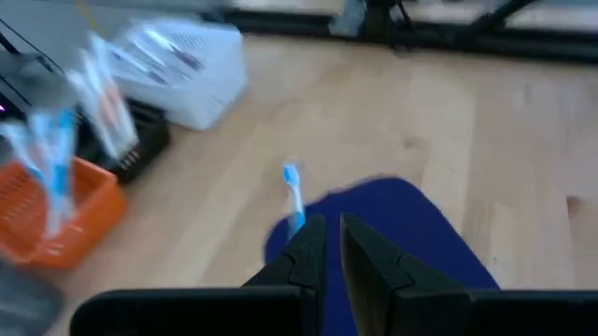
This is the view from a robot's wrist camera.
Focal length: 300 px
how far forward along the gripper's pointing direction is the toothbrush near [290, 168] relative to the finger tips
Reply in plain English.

Roughly 25.5 cm.

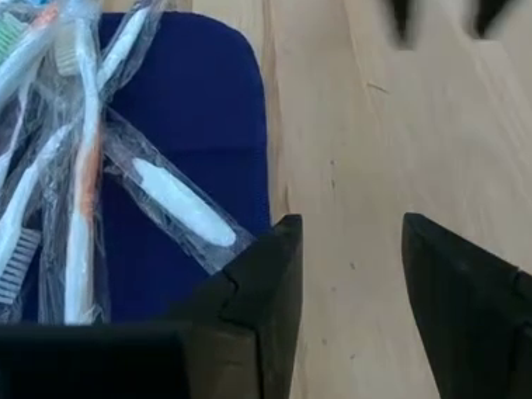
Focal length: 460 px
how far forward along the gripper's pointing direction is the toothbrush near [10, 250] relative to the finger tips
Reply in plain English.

Roughly 5.7 cm.

